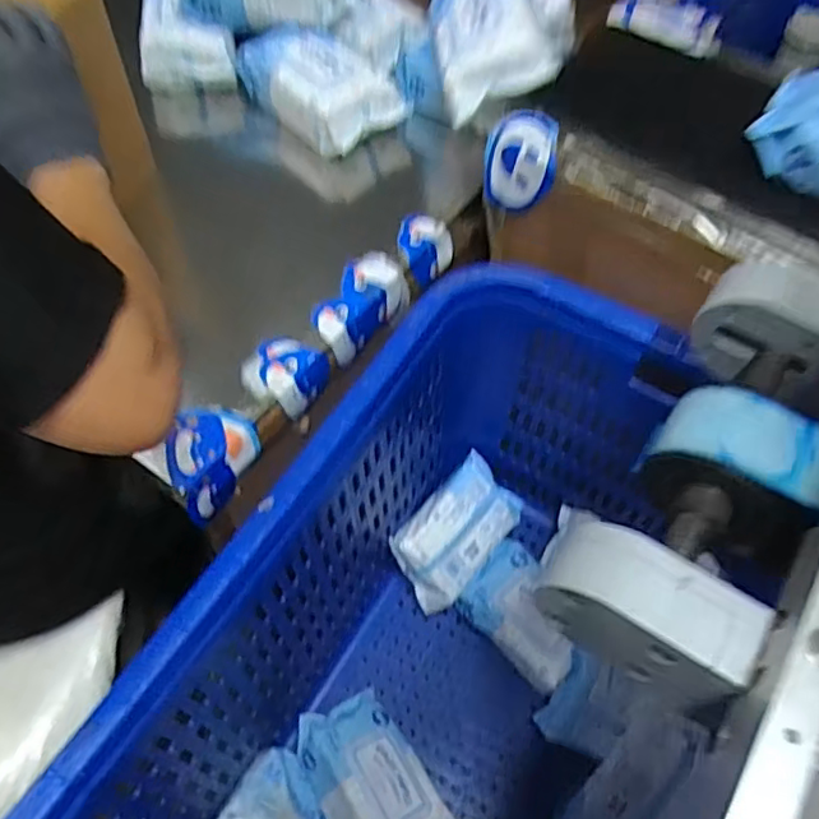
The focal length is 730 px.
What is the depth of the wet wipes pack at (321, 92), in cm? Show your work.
Edge pixels: (256, 36), (375, 133)
Real size ≈ 16.6 cm
Size in the image = √((375 − 256)² + (133 − 36)²) = 154 px
Distance = focal length × real size ÷ size in the image = 730 × 16.6 ÷ 154 = 78.7 cm
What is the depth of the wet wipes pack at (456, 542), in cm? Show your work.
Edge pixels: (513, 493), (416, 599)
Real size ≈ 17.6 cm
Size in the image = √((513 − 416)² + (599 − 493)²) = 144 px
Distance = focal length × real size ÷ size in the image = 730 × 17.6 ÷ 144 = 89.2 cm
